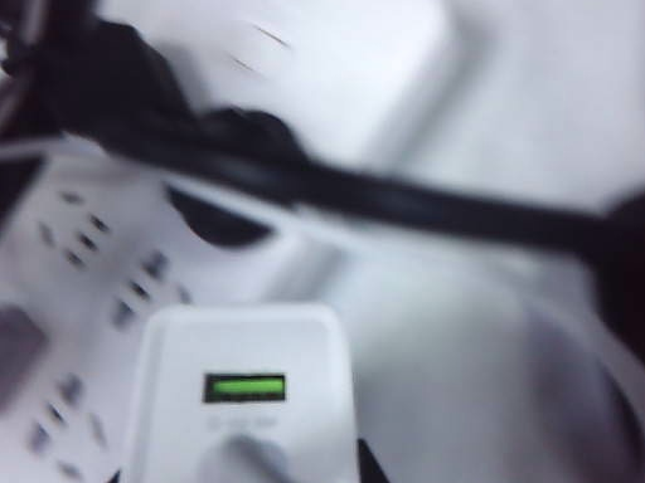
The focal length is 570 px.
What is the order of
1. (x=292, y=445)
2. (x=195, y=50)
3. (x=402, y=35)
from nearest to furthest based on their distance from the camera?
(x=292, y=445), (x=402, y=35), (x=195, y=50)

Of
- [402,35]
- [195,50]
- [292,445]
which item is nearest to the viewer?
[292,445]

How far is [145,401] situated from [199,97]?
10.5 cm

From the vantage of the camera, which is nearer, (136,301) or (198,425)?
(198,425)

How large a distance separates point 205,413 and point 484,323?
92 millimetres

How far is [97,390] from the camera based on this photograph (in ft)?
0.51

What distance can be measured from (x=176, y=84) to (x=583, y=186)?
114 millimetres

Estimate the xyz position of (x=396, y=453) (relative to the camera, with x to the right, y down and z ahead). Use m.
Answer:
(0.019, 0.056, 0.154)

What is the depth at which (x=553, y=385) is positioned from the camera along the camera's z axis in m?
0.14

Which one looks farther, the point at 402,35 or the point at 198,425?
the point at 402,35

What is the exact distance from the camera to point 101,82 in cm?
15.4

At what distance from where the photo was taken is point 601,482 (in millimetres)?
137

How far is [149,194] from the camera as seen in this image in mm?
163

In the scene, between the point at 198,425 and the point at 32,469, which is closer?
the point at 198,425

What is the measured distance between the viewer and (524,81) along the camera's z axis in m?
0.16

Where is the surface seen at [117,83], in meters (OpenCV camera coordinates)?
(-0.055, -0.042, 0.152)

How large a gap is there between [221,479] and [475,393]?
0.09 metres

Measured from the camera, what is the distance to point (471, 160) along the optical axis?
6.41 inches

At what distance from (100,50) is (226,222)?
0.06m

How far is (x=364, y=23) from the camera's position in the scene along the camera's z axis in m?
0.15

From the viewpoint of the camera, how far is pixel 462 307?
15.5 centimetres

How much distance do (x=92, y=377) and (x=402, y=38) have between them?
123 mm

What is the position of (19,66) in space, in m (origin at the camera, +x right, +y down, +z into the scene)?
(-0.106, -0.061, 0.197)
